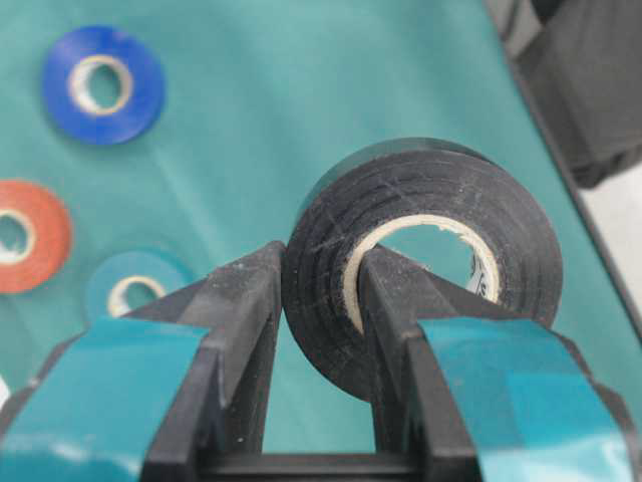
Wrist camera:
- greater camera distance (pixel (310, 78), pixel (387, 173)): pixel (310, 78)
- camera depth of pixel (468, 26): 42.0cm
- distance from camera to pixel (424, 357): 9.2cm
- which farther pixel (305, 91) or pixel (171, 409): pixel (305, 91)
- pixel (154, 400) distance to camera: 7.8cm
